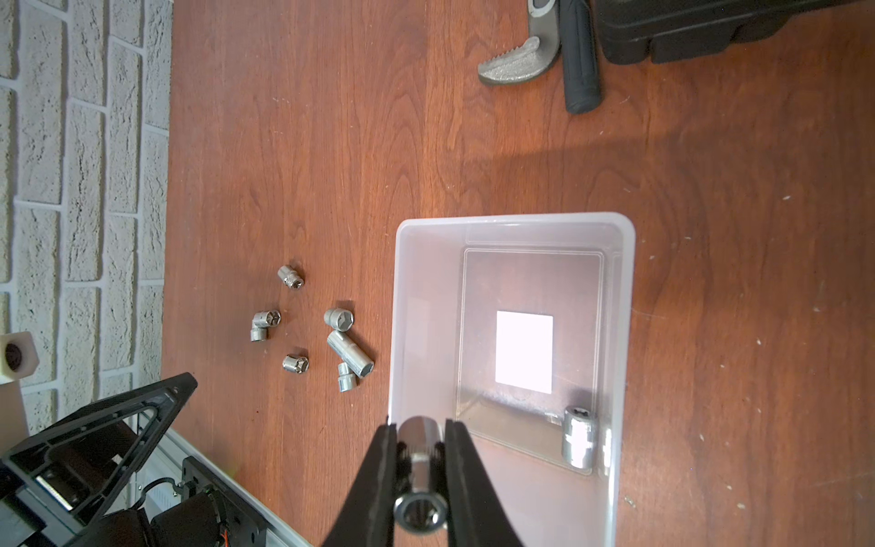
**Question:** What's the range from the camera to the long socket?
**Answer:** 64 mm.

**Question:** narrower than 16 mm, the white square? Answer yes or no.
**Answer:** no

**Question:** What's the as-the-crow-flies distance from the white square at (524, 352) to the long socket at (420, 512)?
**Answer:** Around 151 mm, point to point.

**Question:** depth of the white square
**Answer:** I'd estimate 200 mm.

